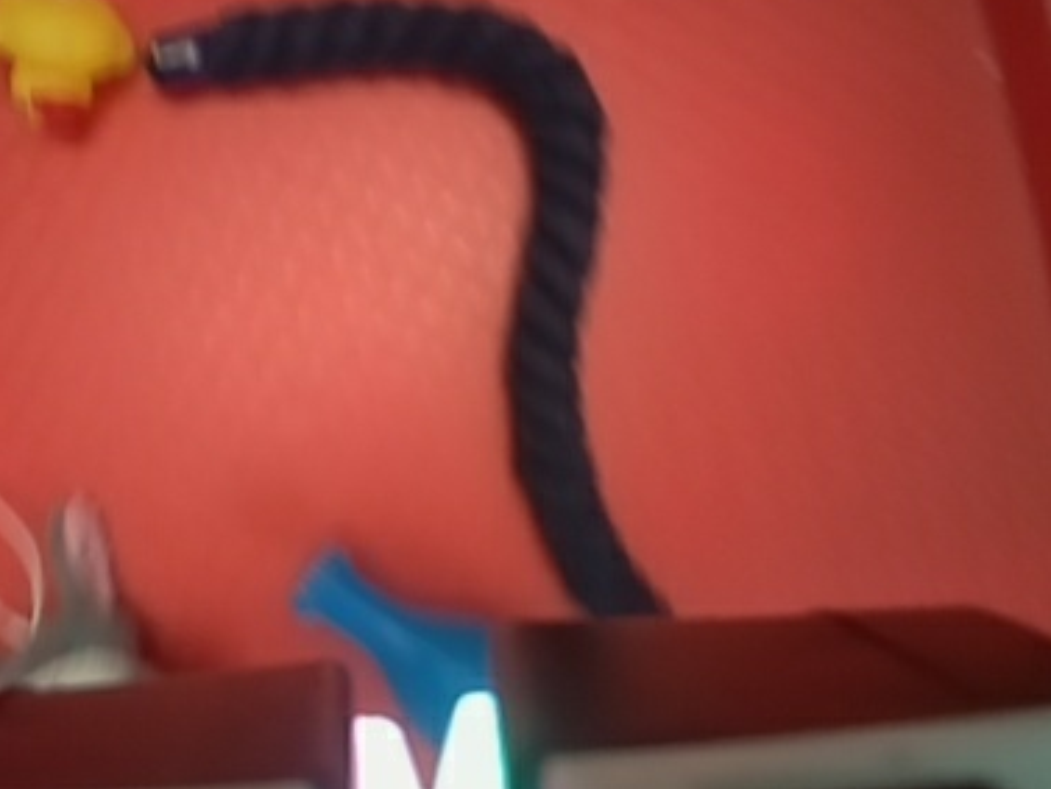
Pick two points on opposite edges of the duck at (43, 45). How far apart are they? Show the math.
Physical span: about 2.6 cm
Edge pixels: (9, 70), (104, 1)
Apparent span = sqrt((104 - 9)^2 + (70 - 1)^2) = 117 px
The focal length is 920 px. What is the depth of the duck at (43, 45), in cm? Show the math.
Distance from the camera = focal length * physical span / apparent span = 920 * 2.6 / 117 = 20.4 cm
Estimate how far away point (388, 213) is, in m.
0.218
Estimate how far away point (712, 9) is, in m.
0.216
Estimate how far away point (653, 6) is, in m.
0.215
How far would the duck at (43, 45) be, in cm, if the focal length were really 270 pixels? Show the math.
Distance from the camera = focal length * physical span / apparent span = 270 * 2.6 / 117 = 6.0 cm
